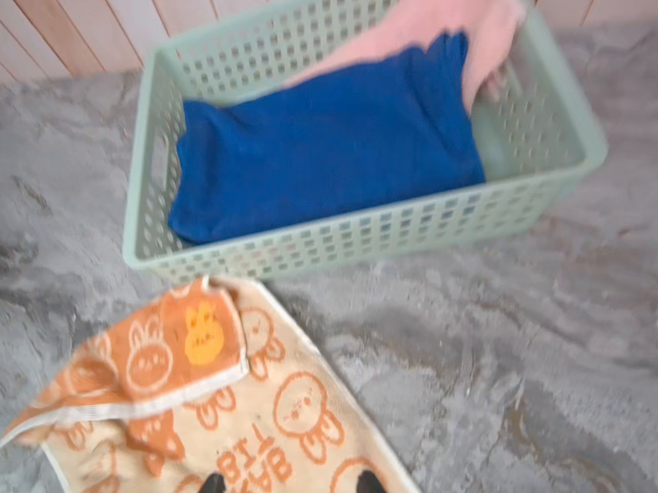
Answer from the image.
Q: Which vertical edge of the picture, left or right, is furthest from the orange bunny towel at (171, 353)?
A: right
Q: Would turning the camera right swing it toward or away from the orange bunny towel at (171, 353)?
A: away from
